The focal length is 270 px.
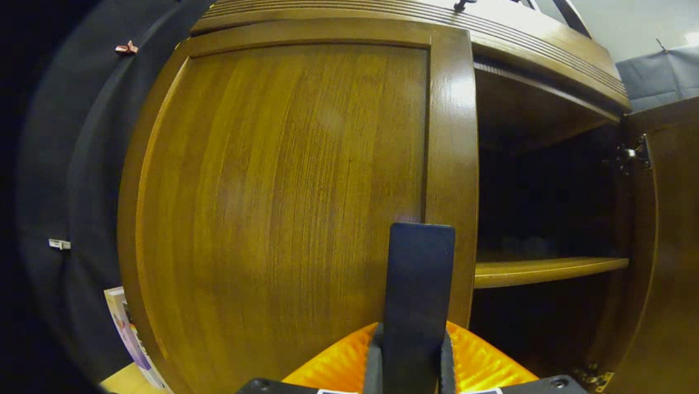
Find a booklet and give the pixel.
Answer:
(128,337)

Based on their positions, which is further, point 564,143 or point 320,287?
point 564,143

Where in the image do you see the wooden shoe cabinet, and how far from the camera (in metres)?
(377, 5), 0.201 metres

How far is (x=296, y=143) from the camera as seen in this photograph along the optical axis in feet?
0.56

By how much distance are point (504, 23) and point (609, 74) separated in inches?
7.82

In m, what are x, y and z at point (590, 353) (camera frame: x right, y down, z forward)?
(0.346, 0.281, 0.203)

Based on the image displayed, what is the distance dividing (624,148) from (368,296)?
39.3 cm

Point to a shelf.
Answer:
[542, 270]

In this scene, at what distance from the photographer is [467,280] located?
141 millimetres

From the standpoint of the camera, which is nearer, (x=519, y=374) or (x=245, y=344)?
(x=519, y=374)

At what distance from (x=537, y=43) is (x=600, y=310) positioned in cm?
43.2

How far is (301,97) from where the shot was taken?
17.5 cm

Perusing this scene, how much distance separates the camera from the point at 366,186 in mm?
165

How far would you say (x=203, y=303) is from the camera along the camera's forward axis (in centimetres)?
16.0

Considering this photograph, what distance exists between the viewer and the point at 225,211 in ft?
0.55

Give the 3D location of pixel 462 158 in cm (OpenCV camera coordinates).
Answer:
(7.2, -2.9, 15.9)

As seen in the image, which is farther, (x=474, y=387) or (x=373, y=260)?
(x=373, y=260)

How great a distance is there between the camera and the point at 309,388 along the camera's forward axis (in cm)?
6.8

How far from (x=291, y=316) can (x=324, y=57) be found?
0.21 metres

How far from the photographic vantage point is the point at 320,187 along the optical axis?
166 mm
